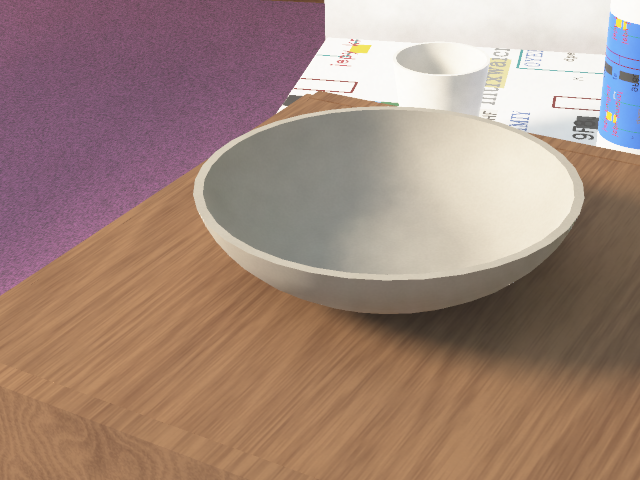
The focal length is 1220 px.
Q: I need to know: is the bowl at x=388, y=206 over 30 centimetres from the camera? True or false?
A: true
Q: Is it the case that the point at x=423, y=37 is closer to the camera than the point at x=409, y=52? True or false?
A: false
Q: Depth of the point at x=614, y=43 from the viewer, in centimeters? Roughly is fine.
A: 102 centimetres
